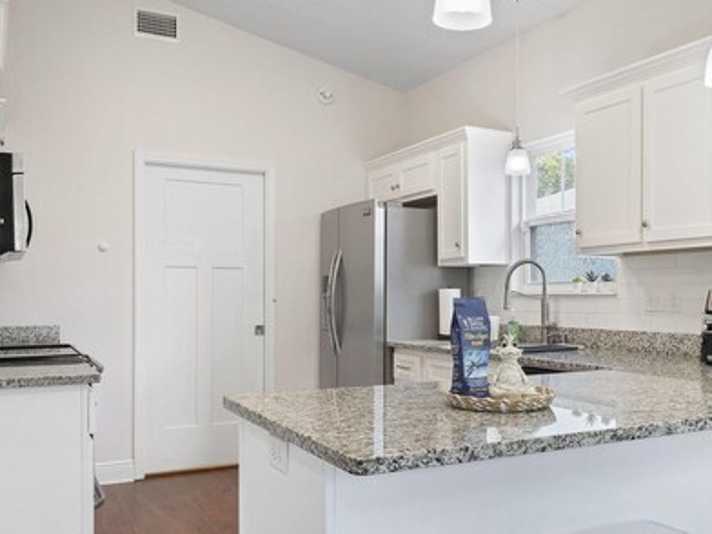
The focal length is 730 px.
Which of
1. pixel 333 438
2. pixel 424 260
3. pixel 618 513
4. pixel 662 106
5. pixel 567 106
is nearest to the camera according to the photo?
pixel 333 438

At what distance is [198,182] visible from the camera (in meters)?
4.98

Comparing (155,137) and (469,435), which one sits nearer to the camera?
(469,435)

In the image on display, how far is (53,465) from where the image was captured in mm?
2635

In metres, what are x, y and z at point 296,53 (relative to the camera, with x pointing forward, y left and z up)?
(5.21, 0.40, 1.47)

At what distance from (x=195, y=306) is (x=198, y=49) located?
1.66 m

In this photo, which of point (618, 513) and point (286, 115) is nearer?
point (618, 513)

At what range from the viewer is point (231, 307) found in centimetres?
504

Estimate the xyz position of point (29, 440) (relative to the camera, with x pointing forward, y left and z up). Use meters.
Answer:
(2.61, 1.10, -0.59)

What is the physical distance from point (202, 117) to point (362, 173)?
1184 millimetres

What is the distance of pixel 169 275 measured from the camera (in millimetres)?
4891

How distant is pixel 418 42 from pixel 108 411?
298 cm

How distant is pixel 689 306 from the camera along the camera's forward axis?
312 cm

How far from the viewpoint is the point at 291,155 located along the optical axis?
5196mm

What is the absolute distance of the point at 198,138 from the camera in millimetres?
4942

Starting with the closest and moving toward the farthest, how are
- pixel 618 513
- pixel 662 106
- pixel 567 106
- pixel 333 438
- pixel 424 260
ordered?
pixel 333 438, pixel 618 513, pixel 662 106, pixel 567 106, pixel 424 260

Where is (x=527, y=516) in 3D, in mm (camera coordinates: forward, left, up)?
(1572, -378, -552)

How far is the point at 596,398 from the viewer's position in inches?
72.1

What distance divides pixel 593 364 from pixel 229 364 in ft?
9.09

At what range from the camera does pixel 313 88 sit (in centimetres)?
527

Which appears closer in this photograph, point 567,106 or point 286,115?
point 567,106

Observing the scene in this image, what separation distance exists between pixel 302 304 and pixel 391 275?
0.92 metres

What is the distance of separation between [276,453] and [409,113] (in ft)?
13.7
